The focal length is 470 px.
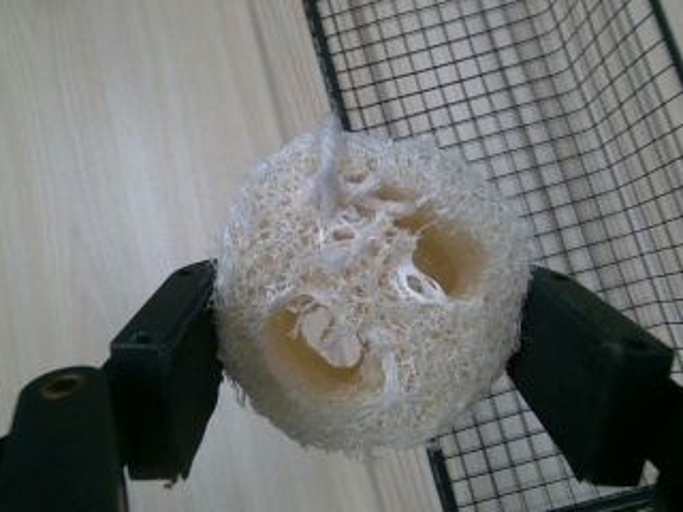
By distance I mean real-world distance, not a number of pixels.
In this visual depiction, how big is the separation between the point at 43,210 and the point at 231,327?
10.38 inches

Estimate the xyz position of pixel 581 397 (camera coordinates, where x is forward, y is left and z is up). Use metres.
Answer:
(0.074, -0.037, -0.022)

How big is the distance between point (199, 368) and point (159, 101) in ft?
0.85

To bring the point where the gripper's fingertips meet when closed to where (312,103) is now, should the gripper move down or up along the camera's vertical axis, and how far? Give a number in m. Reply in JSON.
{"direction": "up", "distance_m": 0.101}

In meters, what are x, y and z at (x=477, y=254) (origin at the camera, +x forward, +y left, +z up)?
(0.080, -0.023, 0.000)

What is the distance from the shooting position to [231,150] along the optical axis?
0.930 feet

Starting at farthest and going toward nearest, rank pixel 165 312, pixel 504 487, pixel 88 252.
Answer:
pixel 88 252
pixel 504 487
pixel 165 312

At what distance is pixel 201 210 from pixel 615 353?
249 mm

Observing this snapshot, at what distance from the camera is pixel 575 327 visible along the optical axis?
0.07 m

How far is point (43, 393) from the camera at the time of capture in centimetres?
6.1

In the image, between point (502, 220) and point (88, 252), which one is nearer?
point (502, 220)

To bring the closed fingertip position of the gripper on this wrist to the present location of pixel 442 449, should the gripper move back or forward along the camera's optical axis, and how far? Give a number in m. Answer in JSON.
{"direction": "forward", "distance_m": 0.147}

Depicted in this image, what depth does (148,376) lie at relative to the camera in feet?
0.21

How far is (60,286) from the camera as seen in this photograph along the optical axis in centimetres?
27.4

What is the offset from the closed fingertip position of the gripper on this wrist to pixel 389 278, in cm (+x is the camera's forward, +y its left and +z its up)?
(-3.7, -0.4, 0.3)

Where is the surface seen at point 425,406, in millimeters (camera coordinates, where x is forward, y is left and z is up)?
(76, -14, -25)

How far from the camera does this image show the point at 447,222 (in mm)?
79

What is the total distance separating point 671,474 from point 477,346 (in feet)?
0.10

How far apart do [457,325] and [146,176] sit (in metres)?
0.26

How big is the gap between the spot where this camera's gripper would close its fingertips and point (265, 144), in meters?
0.19

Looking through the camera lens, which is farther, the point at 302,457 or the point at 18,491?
the point at 302,457

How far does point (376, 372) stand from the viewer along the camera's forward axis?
0.08 m

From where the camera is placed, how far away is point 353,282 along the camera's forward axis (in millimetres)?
75

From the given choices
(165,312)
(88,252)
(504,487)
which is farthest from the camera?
(88,252)

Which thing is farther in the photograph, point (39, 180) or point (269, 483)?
point (39, 180)

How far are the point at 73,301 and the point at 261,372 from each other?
9.60 inches

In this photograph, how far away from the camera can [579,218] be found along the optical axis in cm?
27.3
